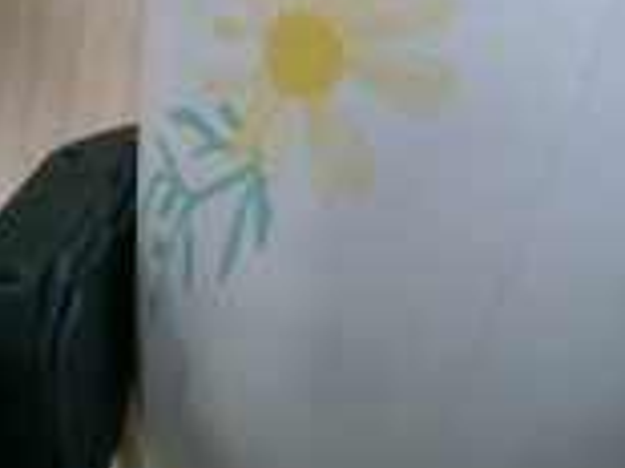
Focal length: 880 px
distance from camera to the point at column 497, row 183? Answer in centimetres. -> About 6.3 centimetres from the camera.
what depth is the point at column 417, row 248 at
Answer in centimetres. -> Roughly 6.5 centimetres from the viewpoint.
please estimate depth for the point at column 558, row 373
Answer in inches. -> I'd say 2.6 inches.
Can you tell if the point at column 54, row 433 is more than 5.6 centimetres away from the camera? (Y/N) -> Y.
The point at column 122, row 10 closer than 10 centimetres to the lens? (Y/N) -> N.
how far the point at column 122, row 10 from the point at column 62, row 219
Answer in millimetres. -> ~102 millimetres
